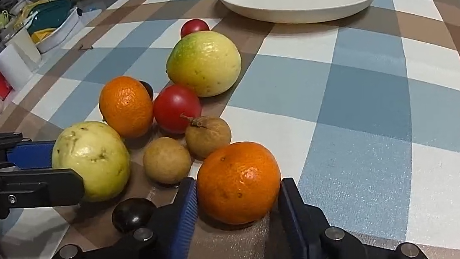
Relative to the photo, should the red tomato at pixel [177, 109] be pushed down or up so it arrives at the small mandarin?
Down
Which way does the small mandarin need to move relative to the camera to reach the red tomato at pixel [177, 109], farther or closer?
Farther
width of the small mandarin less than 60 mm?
Yes
